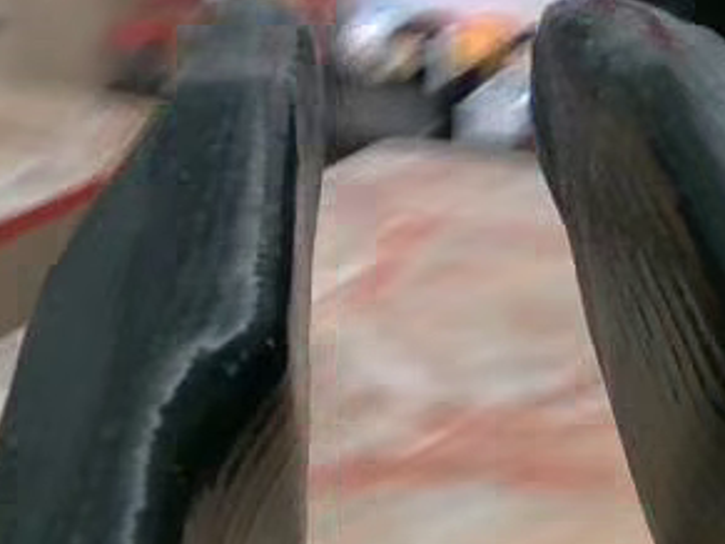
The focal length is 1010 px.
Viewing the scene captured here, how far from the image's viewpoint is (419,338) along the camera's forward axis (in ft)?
1.903

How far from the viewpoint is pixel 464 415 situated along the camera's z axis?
0.501 m

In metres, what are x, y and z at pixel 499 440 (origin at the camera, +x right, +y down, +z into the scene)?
(0.063, 0.076, 0.480)

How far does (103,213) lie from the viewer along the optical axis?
69 mm

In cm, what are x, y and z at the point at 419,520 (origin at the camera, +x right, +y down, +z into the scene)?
(2.3, 9.9, 42.5)

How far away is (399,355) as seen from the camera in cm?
55.9

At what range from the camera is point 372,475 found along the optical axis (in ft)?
1.494

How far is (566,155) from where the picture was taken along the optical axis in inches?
3.48

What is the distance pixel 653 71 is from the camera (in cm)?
7.4

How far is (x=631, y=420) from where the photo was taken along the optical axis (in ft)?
0.269

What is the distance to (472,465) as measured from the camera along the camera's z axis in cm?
46.3
